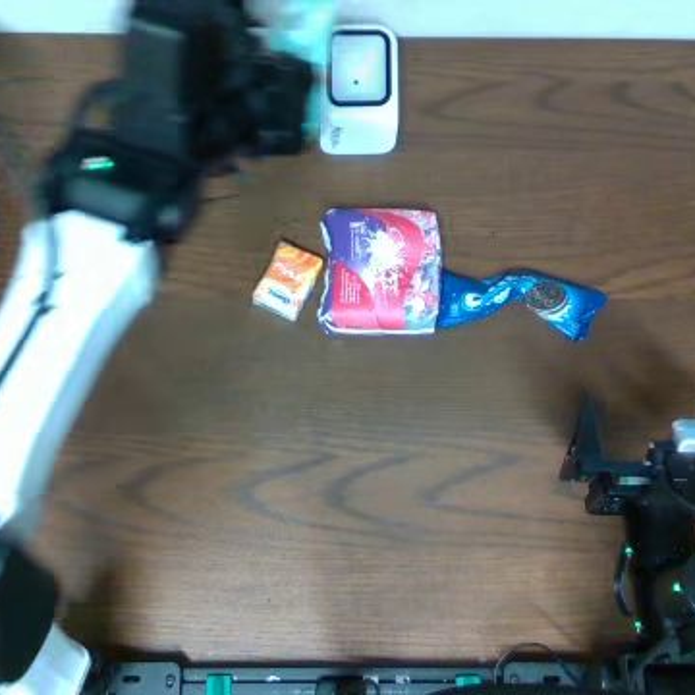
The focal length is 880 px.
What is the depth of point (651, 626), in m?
0.67
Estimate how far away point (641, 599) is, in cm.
67.9
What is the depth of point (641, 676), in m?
0.65
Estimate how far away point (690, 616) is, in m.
0.61
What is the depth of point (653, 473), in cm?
69.8
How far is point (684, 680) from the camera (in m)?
0.64
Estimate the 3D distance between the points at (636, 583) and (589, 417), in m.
0.14
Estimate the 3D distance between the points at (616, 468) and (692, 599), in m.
0.13
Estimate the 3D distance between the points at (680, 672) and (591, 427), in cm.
19.5
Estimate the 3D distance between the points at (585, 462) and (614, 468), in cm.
2.3
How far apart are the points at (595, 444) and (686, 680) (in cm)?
18.4
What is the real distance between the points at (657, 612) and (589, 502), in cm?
10.6
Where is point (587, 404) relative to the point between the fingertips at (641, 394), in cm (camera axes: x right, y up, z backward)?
-5.3, -0.7, 1.7
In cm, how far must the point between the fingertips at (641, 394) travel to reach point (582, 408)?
5.6
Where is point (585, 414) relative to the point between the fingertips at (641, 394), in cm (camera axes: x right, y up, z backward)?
-5.7, -1.5, 2.5
